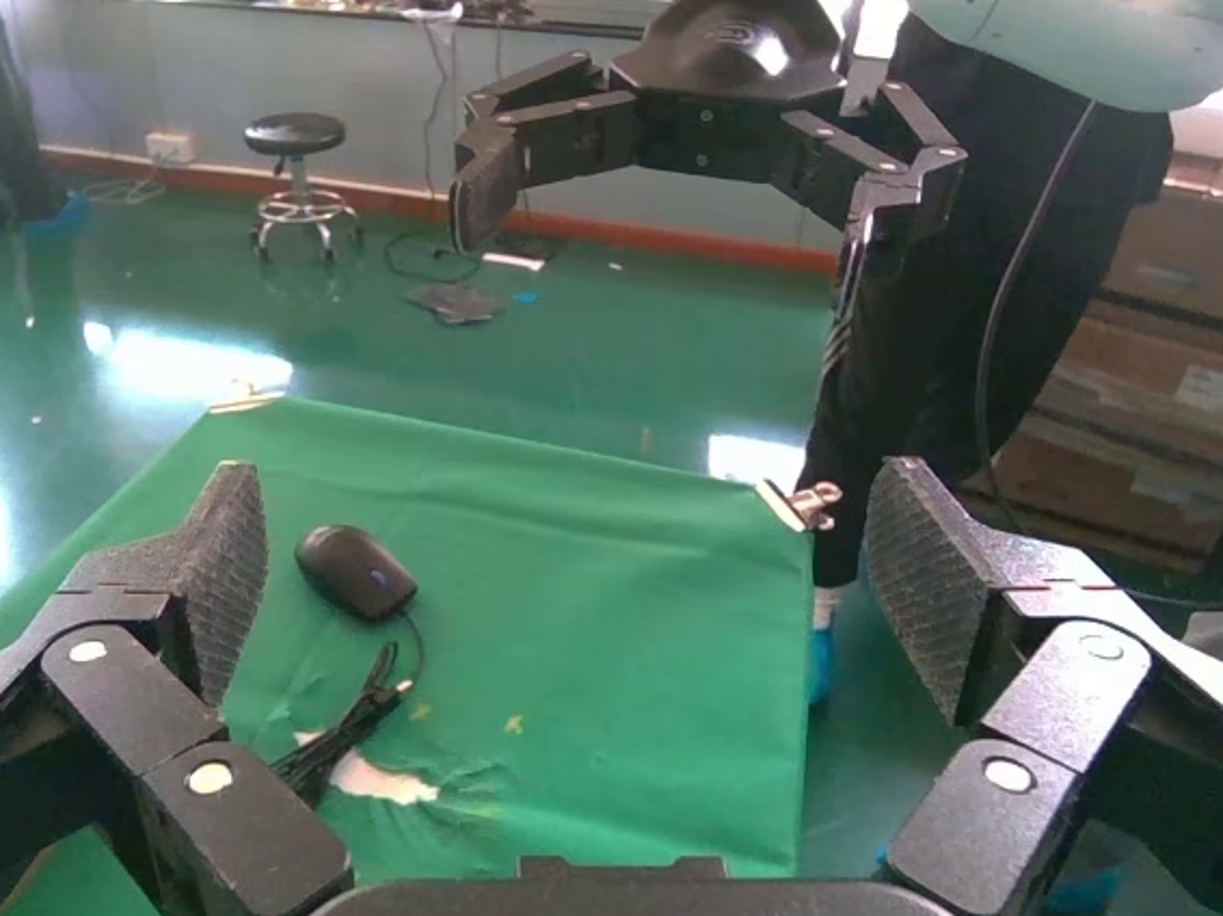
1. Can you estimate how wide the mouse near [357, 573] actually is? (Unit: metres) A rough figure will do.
About 0.06m.
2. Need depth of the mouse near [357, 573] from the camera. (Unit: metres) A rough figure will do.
About 0.72m.
